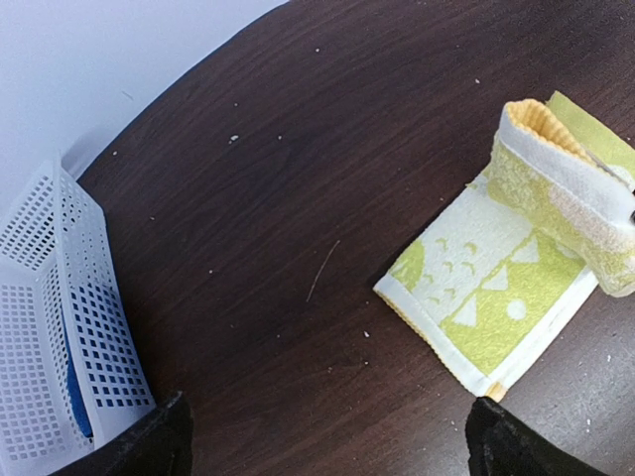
> In a selfie-style mirrored version of this photo, is the white perforated basket @ x=69, y=225 on the left side?
no
> If an object at the centre and the white perforated basket @ x=69, y=225 were listed from right to left, would the white perforated basket @ x=69, y=225 be listed after or before the centre object?
after
